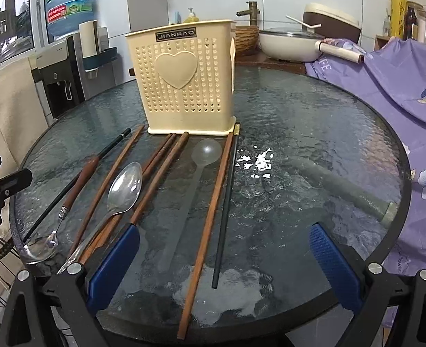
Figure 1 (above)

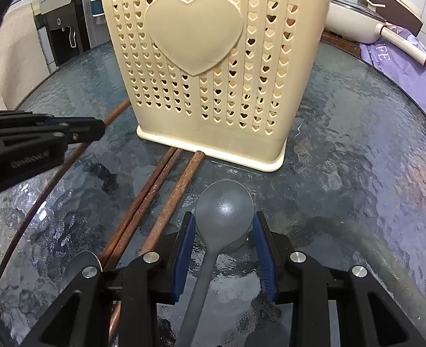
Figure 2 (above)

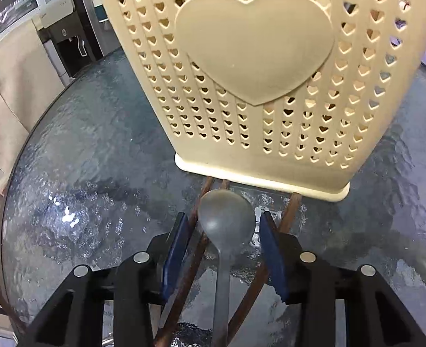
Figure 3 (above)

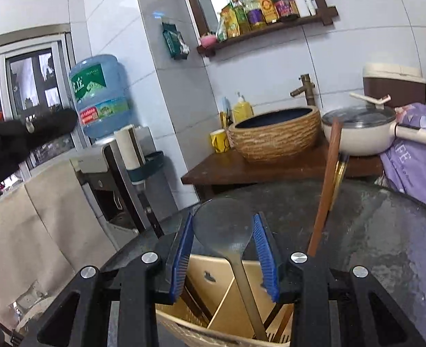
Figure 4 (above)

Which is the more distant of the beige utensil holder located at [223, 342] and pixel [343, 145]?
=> Pixel [343, 145]
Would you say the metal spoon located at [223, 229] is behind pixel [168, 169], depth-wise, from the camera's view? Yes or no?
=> No
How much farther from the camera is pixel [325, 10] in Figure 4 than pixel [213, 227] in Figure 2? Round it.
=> 51 centimeters
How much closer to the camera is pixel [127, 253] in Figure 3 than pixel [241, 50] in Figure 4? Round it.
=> 85 centimeters
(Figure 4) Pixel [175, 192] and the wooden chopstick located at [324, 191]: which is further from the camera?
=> Pixel [175, 192]
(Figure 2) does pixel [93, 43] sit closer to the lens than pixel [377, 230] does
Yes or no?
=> No
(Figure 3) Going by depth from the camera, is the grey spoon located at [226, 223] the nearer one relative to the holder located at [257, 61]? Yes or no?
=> No
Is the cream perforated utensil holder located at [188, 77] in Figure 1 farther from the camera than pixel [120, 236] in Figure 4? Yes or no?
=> No
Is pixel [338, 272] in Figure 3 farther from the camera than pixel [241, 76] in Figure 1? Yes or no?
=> No
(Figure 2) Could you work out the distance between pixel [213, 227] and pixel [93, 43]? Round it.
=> 90 centimeters
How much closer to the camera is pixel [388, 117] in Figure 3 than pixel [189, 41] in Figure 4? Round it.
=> 94 centimeters
